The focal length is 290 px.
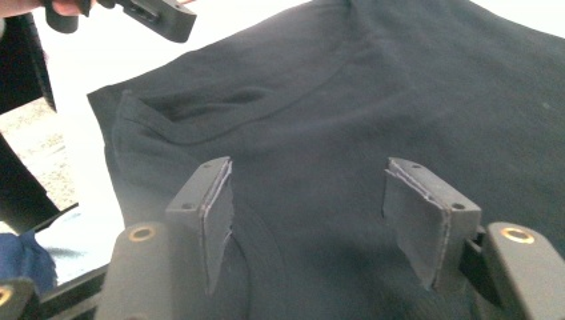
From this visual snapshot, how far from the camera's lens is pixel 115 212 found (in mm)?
176

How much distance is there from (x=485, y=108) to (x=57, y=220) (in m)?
0.43

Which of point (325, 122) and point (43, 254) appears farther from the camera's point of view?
point (43, 254)

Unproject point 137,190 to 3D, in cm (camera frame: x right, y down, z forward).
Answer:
(-8.8, 1.9, 17.7)

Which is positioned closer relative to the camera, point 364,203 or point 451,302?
point 451,302

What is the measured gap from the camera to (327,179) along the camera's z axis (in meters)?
0.17

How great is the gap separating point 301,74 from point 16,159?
383 millimetres

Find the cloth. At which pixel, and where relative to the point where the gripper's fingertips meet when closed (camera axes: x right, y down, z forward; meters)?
(373,86), offset (0.061, -0.062, 0.108)

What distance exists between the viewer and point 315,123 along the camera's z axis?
203mm

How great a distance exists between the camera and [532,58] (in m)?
0.22

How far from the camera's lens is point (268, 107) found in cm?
21.7

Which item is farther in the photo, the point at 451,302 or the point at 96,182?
the point at 96,182

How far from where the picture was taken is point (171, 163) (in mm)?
188

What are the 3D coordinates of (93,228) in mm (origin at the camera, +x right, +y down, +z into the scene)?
(-111, 41, 171)

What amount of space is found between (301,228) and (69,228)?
0.26 meters

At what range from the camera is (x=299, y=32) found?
0.27m

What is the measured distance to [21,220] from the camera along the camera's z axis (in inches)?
15.79

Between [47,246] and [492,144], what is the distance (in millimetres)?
366
